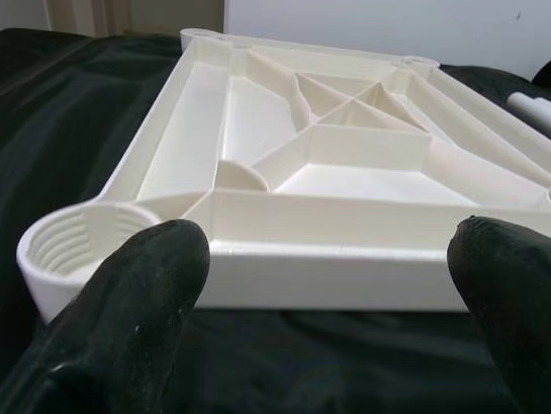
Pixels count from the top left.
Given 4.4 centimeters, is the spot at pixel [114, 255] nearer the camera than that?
no
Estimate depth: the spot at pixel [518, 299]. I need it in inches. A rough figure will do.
about 3 inches
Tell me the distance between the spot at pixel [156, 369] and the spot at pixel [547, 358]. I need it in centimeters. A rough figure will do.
about 7 centimeters
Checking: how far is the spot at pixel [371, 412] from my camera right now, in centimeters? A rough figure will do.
about 16 centimeters
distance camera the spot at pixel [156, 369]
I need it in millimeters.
about 73 millimeters
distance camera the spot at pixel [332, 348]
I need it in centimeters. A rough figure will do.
about 17 centimeters
